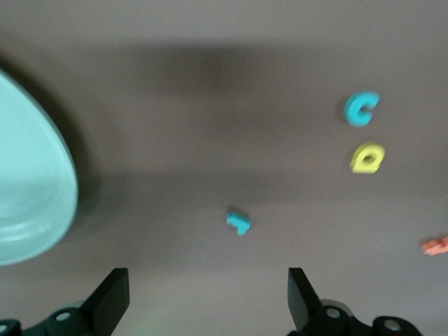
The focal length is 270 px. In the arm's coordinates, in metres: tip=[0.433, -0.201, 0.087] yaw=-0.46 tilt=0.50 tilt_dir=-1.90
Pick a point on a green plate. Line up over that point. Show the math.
Green plate: pixel (38, 174)
Spot straight below the gripper: (206, 183)
Gap right in the picture: about -0.135 m
Gap up in the picture: about 0.024 m
Picture right, in the arm's axes = (cos(yaw), sin(yaw)) = (cos(-0.46), sin(-0.46)) = (0.896, -0.444)
Picture up, in the arm's axes = (-sin(yaw), cos(yaw)) = (0.444, 0.896)
Move = gap right * picture right + gap up * picture up = -0.135 * (0.896, -0.444) + 0.024 * (0.444, 0.896) = (-0.110, 0.081) m
Target = tip + move = (0.433, -0.201) + (-0.110, 0.081) = (0.323, -0.120) m
Distance to move = sqrt((-0.110)^2 + 0.081^2) = 0.137 m
Lined up before the move (within 0.02 m)? 0.137 >= 0.02, so no
